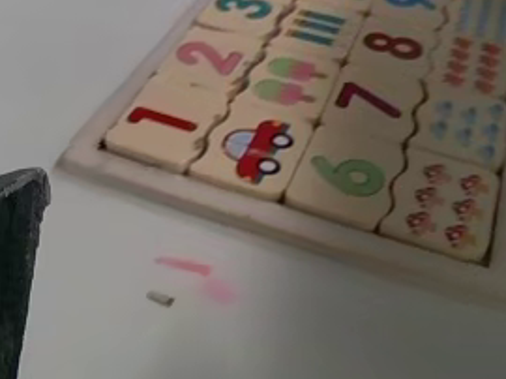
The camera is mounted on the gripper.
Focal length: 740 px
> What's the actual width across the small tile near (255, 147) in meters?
0.027 m
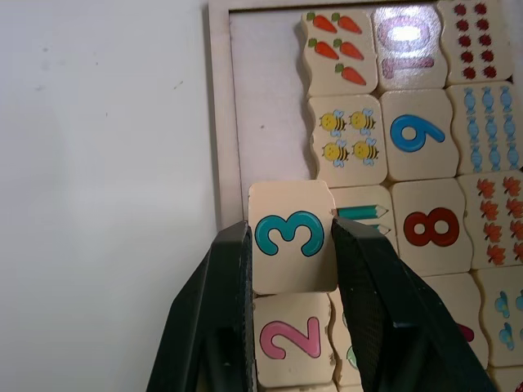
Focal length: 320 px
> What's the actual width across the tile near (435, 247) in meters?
0.026 m
